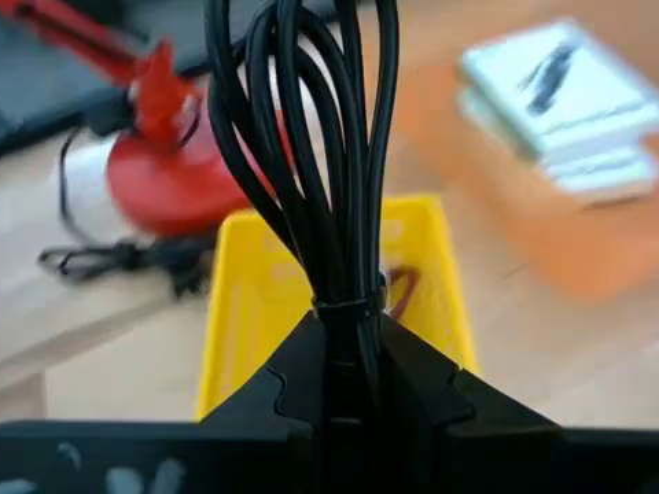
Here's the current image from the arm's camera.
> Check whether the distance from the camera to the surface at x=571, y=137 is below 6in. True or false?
false
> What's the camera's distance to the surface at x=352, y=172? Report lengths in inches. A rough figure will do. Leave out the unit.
3
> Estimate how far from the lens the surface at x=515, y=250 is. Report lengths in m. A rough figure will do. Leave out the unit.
0.28
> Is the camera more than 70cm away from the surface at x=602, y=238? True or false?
false
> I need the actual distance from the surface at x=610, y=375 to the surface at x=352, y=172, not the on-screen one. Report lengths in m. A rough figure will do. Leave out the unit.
0.22
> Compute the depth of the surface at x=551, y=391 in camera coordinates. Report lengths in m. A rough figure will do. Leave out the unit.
0.23
